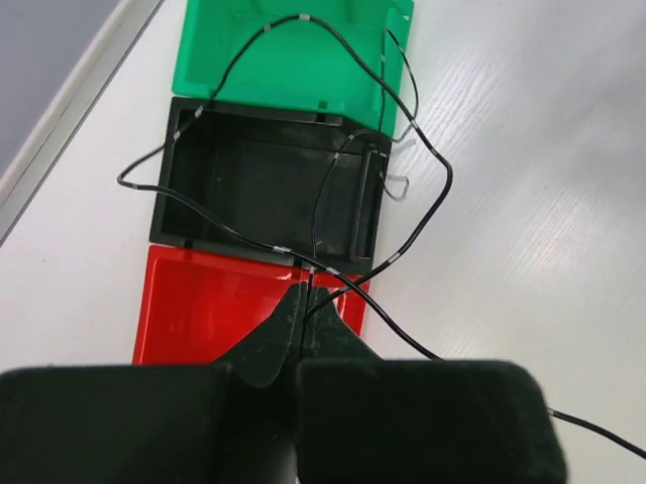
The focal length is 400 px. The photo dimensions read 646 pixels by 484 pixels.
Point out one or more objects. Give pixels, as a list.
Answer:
- black cable (447,188)

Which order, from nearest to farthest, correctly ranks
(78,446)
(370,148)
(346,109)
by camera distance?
(78,446)
(346,109)
(370,148)

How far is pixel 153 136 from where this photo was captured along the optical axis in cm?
40.1

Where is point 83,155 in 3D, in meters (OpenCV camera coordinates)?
(-0.255, -0.097, 0.411)

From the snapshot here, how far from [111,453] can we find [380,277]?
0.35 m

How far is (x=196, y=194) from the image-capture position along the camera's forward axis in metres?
0.36

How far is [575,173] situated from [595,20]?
5.40 inches

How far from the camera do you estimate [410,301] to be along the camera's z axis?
1.207ft

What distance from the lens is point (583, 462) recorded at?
0.35 metres

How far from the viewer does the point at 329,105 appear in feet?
0.97

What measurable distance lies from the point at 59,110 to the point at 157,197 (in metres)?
0.20

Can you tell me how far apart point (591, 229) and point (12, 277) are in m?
0.58

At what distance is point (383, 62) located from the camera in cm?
33.0

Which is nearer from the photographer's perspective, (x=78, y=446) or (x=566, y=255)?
(x=78, y=446)

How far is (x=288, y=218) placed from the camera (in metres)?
0.38

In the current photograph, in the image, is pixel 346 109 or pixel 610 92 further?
pixel 610 92

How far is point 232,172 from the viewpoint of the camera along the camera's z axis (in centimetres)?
38.4

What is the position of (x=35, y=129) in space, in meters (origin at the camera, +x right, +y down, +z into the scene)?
(-0.304, -0.124, 0.409)
